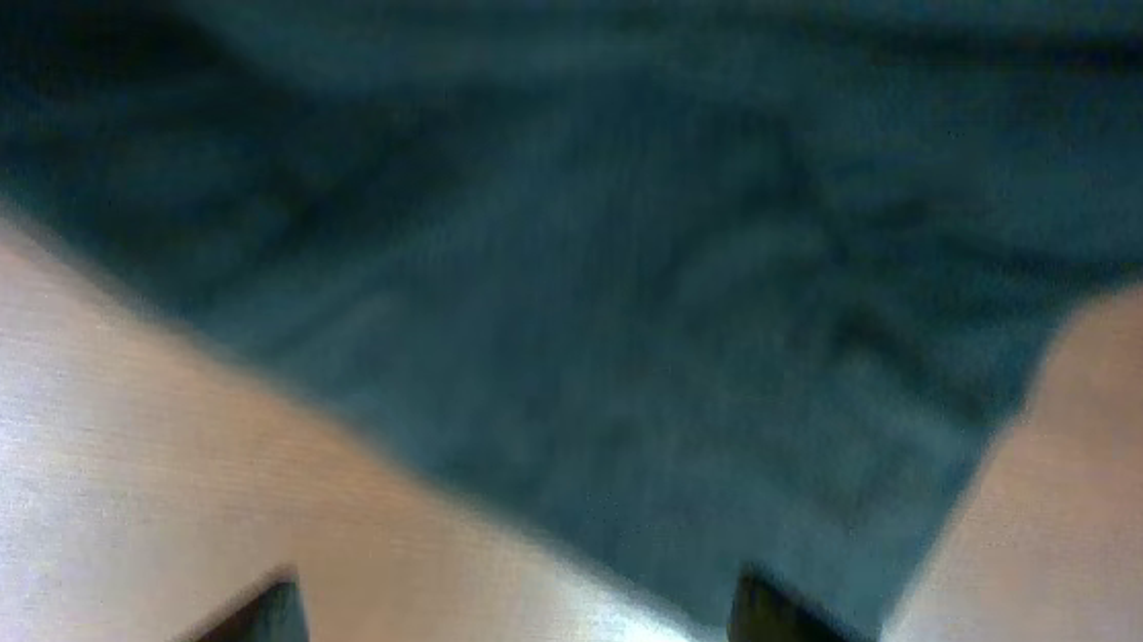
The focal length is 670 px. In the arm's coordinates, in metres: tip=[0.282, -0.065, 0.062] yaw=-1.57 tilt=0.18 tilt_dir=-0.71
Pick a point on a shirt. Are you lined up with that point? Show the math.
Shirt: pixel (645, 308)
Going straight down, the gripper lands at: (486, 412)
Offset right in the image ≈ 0.038 m
Offset up in the image ≈ 0.027 m
Image right, in the arm's axes = (cos(yaw), sin(yaw)) = (cos(-1.57), sin(-1.57)) = (0.001, -1.000)
Image up, in the arm's axes = (-sin(yaw), cos(yaw)) = (1.000, 0.001)
Move = offset right × image right + offset up × image up = 0.038 × (0.001, -1.000) + 0.027 × (1.000, 0.001) = (0.027, -0.038) m
Target = tip + move = (0.282, -0.065) + (0.027, -0.038) = (0.309, -0.103) m
Length of the move = √(0.027² + (-0.038)²) = 0.047 m
Lined up (within 0.02 m)? 0.047 ≥ 0.02, so no
